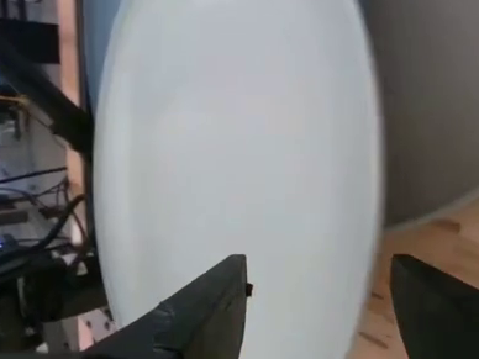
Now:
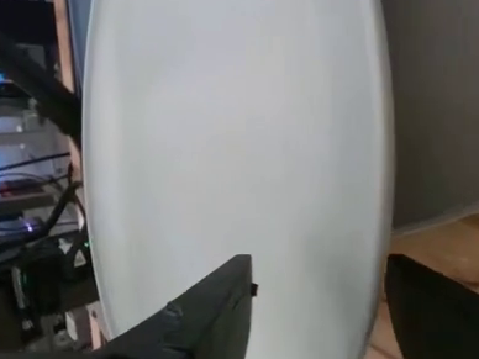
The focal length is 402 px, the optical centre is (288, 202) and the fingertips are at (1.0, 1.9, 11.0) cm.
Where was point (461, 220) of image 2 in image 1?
[428, 223]
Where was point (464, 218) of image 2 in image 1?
[431, 222]
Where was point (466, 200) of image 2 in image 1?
[435, 204]
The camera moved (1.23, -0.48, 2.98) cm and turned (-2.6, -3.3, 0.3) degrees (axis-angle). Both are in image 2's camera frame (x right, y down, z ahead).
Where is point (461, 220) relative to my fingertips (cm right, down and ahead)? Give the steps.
Same point in image 1: (428, 223)
Lens distortion: small, but the shift is too small to rely on once the turn is undone
Depth by eye ≈ 13.5 cm
Right of the camera = (x - centre x) · depth / focal length = (461 - 288) · 13.5 / 402 = 5.8 cm
Down from the camera = (y - centre y) · depth / focal length = (220 - 202) · 13.5 / 402 = 0.6 cm
From the fingertips = (right, down, depth) - fingertips = (5.8, 0.6, 13.5) - (1.0, 1.9, 11.0) = (4.8, -1.3, 2.5) cm
Would closing now pinch that exact spot? no
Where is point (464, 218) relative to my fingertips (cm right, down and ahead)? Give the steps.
Same point in image 1: (431, 222)
Lens distortion: small
Without the rotation = (431, 222) rotated by (2.6, 3.3, -0.3) degrees = (458, 203)
Shift in y = 203 - 218 = -15 px
Pixels from centre = 203 - 202 = 1 px
Depth = (focal length · move down - pixels from centre · move ahead) / shift = (402 · (-0.48) - 1 · 2.98) / (-15) = (-192.96 - 2.98) / (-15) = -195.94 / (-15) = 13.1 cm
Right of the camera = (x - centre x) · depth / focal length = (464 - 288) · 13.1 / 402 = 5.7 cm
Down from the camera = (y - centre y) · depth / focal length = (218 - 202) · 13.1 / 402 = 0.5 cm
From the fingertips = (right, down, depth) - fingertips = (5.7, 0.5, 13.1) - (1.0, 1.9, 11.0) = (4.7, -1.4, 2.1) cm
Would closing now pinch that exact spot? no
